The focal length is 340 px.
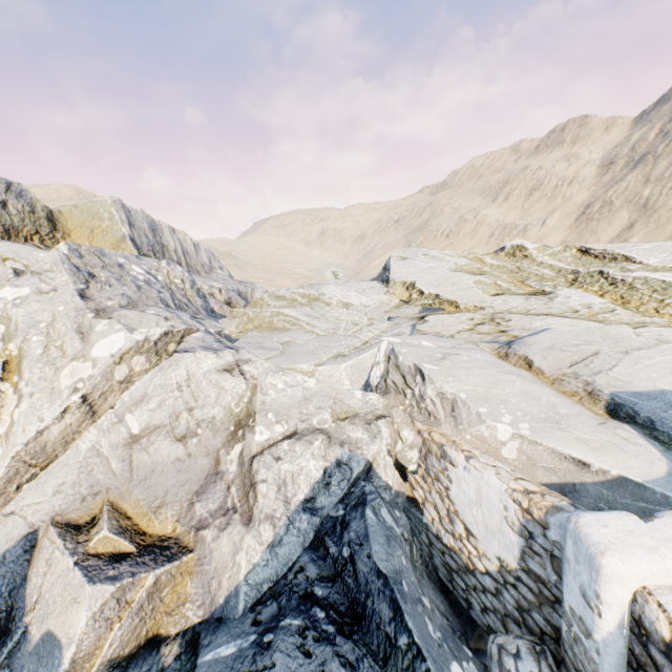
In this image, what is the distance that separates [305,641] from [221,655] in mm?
1117

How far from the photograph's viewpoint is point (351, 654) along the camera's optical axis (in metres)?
3.75

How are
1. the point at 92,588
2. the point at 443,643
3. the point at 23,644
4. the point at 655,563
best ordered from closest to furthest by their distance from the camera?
the point at 655,563 < the point at 443,643 < the point at 92,588 < the point at 23,644

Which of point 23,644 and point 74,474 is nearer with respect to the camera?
point 23,644

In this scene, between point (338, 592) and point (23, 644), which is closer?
point (338, 592)

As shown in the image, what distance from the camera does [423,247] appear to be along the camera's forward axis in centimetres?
7556

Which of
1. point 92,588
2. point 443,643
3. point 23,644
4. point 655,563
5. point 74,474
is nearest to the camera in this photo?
point 655,563

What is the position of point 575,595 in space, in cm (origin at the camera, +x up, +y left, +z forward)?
(-271, -250, 351)

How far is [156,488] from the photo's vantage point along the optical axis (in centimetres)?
618

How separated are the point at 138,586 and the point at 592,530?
228 inches

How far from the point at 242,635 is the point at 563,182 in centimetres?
8314

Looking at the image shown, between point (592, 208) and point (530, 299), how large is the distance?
54.8m

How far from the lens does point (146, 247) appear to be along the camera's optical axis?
60.7 feet

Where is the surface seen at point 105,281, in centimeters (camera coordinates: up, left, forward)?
(159, 676, 985)

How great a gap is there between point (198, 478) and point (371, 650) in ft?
12.9

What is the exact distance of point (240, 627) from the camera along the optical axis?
4.32 m

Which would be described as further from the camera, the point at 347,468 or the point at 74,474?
the point at 74,474

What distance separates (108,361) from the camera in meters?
7.27

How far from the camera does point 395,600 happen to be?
155 inches

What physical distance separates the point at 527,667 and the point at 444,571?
95.4 inches

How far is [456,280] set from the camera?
13398 millimetres

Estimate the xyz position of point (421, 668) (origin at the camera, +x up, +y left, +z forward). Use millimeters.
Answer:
(-3392, -873, 3430)

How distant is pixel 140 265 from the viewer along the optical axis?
1302 cm
